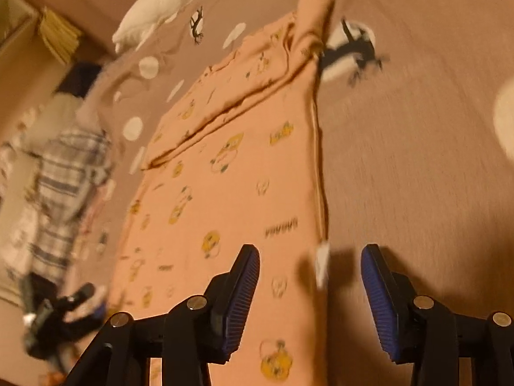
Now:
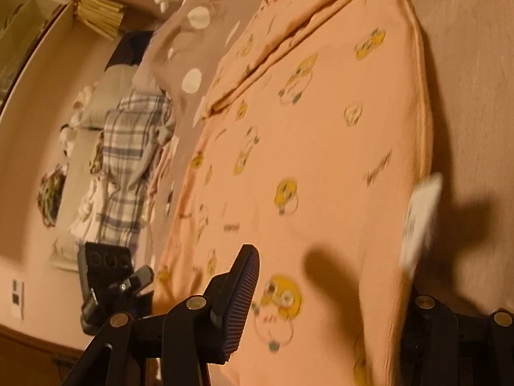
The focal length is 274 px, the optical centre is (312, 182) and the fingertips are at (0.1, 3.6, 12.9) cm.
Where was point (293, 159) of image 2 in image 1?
[218, 216]
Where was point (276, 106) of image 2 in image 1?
[207, 172]
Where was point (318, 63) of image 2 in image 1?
[243, 142]
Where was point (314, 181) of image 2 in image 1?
[232, 235]
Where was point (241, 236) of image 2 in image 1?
[174, 274]
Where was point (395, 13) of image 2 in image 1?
[302, 117]
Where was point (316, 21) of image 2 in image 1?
[247, 104]
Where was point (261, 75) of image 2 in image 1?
[197, 142]
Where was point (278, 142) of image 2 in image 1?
[207, 202]
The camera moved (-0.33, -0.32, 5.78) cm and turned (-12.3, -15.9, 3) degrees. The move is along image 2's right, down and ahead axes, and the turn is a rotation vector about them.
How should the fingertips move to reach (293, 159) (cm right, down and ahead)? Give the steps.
Match in image 1: (218, 216)
Lens distortion: small
With the camera's turn undone = (218, 216) rotated by (12.3, 15.9, -3) degrees = (298, 159)
Shift in x = 298 - 293 = 5 px, too small to triangulate
Depth ~ 17.3 cm
Right of the camera = (x - centre x) * depth / focal length = (293 - 312) * 17.3 / 274 = -1.2 cm
Down from the camera = (y - centre y) * depth / focal length = (159 - 182) * 17.3 / 274 = -1.5 cm
Offset = (right, down, depth) - fingertips = (-1.2, -1.5, 17.3) - (0.1, 3.6, 12.9) = (-1.3, -5.1, 4.4) cm
Between the fingers? no
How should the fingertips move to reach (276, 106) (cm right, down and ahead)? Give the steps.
Match in image 1: (207, 172)
Lens distortion: too large to triangulate
Depth ~ 21.4 cm
Right of the camera ~ -3.0 cm
Down from the camera ~ -6.1 cm
Offset = (right, down, depth) - fingertips = (-3.0, -6.1, 21.4) - (0.1, 3.6, 12.9) = (-3.1, -9.7, 8.5) cm
Between the fingers? no
